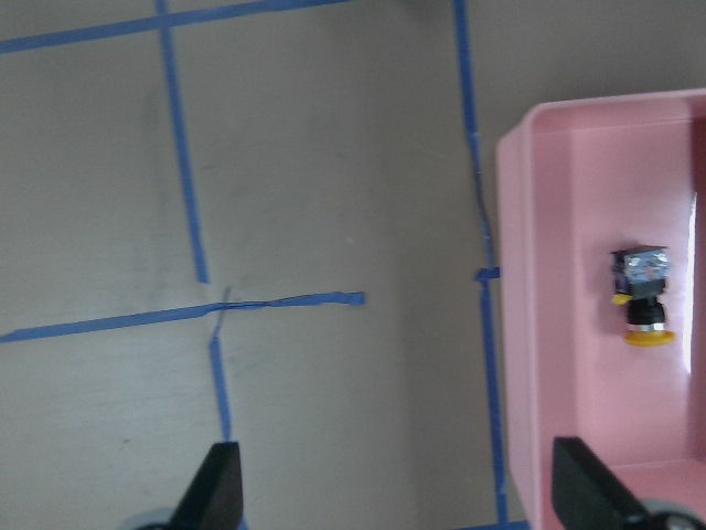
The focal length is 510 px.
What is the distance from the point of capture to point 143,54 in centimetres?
40.8

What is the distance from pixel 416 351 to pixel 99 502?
1.041ft

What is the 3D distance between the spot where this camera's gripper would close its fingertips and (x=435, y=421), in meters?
0.302

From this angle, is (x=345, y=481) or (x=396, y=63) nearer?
(x=396, y=63)

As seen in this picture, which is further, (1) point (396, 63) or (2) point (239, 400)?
(2) point (239, 400)

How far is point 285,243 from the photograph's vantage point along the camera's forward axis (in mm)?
427

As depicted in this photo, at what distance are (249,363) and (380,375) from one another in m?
0.113

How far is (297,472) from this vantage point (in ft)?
1.492

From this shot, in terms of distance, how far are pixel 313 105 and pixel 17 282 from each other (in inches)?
11.57

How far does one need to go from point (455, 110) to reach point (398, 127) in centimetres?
4.7

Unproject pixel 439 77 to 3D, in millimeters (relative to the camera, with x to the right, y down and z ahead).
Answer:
(68, -150, 407)

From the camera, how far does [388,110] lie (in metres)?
0.411

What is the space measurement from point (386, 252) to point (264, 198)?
0.111 metres

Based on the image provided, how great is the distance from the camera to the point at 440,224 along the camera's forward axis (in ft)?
1.386

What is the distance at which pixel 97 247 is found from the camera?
0.431 metres

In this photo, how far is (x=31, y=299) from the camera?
438 mm

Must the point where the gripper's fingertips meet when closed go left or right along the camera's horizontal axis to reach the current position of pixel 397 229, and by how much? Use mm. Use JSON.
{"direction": "right", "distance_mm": 24}

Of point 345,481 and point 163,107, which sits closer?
point 163,107

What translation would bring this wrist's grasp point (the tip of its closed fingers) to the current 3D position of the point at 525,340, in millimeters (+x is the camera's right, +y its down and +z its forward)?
(104, -8, 188)

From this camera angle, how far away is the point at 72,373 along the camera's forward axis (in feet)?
1.462

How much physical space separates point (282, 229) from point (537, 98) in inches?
9.06

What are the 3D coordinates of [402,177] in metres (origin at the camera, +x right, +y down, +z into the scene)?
(0.039, -0.073, 0.418)

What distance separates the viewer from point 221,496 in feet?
0.410

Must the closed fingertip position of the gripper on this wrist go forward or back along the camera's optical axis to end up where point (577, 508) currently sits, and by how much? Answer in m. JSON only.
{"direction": "back", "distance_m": 0.032}

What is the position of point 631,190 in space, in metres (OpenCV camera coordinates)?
(0.226, -0.062, 0.416)
